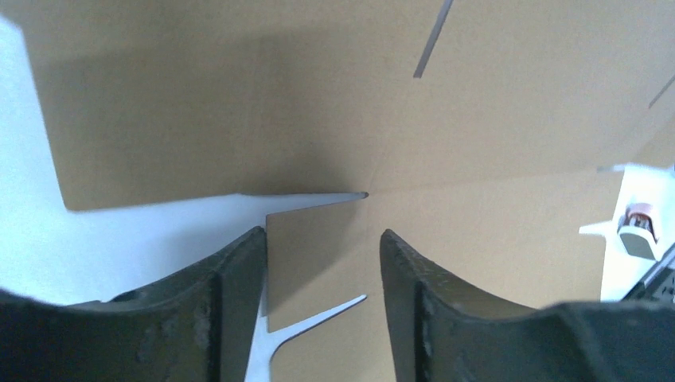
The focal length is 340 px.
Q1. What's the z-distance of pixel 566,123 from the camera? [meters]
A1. 0.241 meters

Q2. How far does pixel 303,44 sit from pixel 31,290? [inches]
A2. 5.0 inches

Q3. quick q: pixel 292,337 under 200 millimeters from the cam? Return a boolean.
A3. true

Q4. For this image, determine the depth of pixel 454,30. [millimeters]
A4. 165 millimeters

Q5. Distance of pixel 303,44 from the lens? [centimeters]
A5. 13.2 centimeters

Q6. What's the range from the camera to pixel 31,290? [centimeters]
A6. 11.0 centimeters

